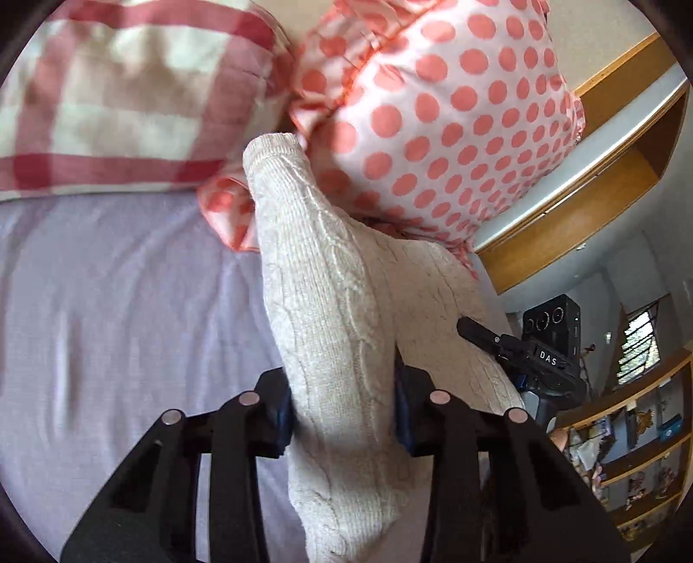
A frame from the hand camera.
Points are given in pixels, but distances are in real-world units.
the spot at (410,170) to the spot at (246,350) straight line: 213 mm
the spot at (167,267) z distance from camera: 144 mm
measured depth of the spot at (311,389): 86 mm
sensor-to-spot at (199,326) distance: 144 mm
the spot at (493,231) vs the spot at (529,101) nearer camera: The spot at (529,101)
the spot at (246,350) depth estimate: 158 mm
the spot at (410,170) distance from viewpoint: 238 mm
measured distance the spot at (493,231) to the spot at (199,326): 802 mm
